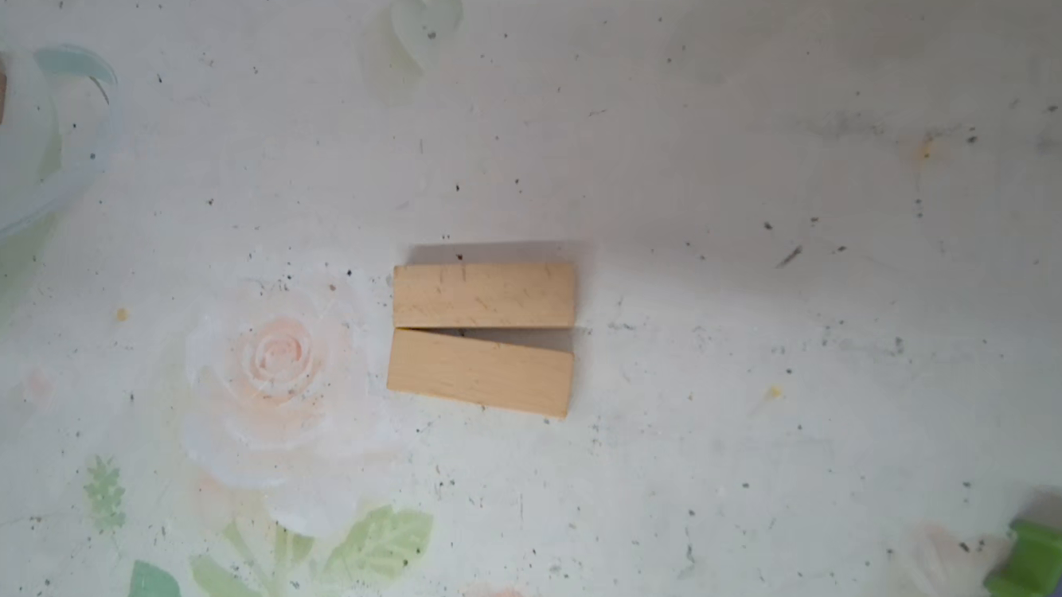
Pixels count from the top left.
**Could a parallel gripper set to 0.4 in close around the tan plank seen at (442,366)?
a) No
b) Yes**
a)

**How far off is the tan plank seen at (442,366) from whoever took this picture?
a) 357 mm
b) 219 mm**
b)

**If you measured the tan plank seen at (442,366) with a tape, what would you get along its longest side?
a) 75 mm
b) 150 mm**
a)

